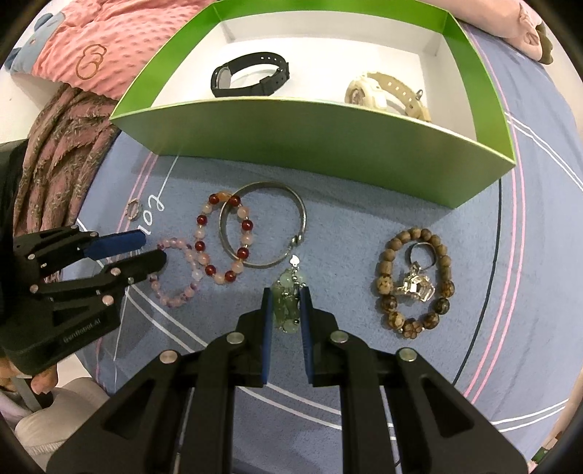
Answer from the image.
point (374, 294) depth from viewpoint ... 13.3 centimetres
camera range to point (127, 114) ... 11.6 centimetres
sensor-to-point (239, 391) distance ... 13.6 centimetres
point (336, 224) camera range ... 14.7 centimetres
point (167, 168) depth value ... 18.7 centimetres
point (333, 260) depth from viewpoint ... 14.2 centimetres
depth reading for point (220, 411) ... 4.6 centimetres
